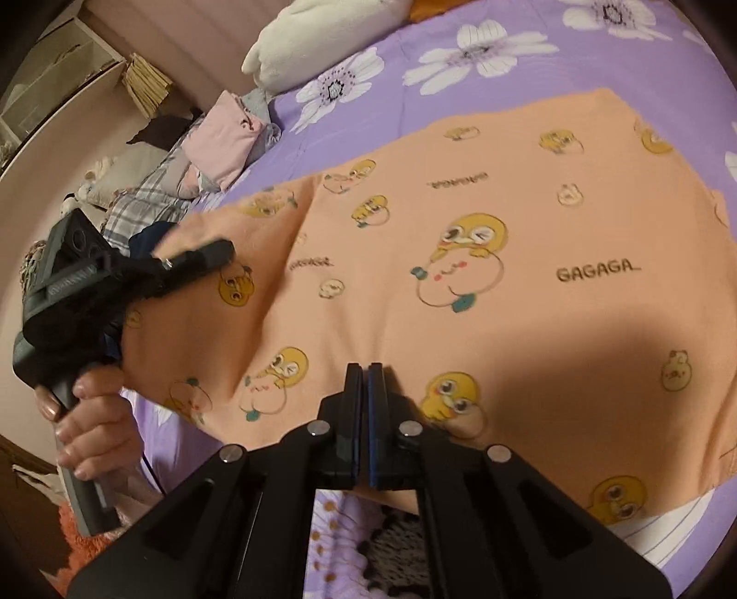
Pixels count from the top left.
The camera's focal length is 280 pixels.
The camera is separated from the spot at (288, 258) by 19.1 centimetres.
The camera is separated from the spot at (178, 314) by 15.0 centimetres.
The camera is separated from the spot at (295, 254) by 18.8 centimetres.
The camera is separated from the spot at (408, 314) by 12.1 centimetres.
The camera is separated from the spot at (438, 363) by 10.3 centimetres.
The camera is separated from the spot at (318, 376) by 13.2 centimetres.
